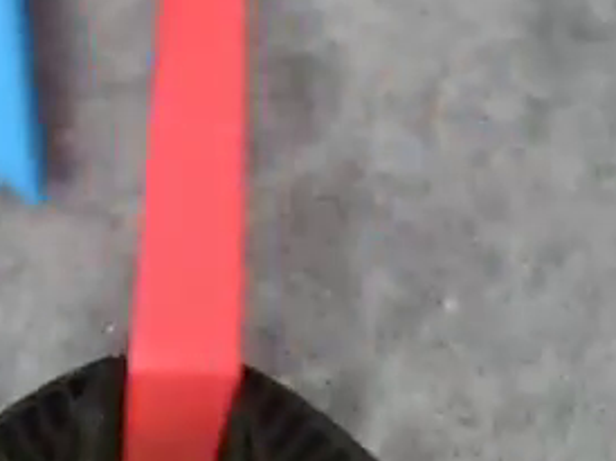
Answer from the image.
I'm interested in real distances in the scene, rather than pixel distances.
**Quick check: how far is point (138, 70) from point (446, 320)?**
2.1 in

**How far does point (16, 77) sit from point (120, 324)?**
1.3 in

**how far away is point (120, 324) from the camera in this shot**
5.0 in

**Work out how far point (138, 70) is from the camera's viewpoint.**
4.8 in

